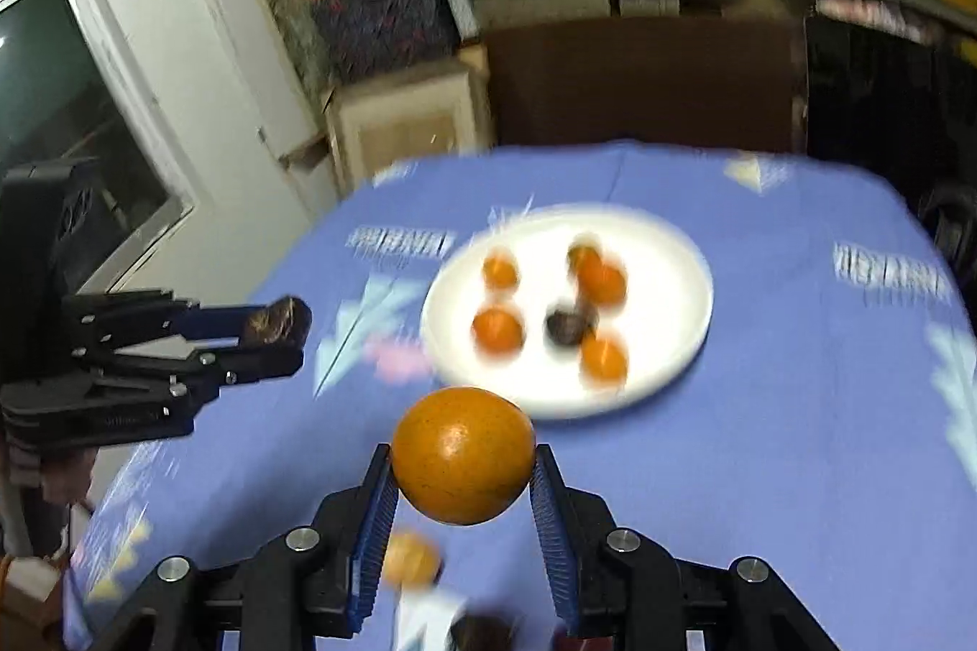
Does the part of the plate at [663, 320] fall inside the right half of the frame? yes
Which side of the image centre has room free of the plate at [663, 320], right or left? left
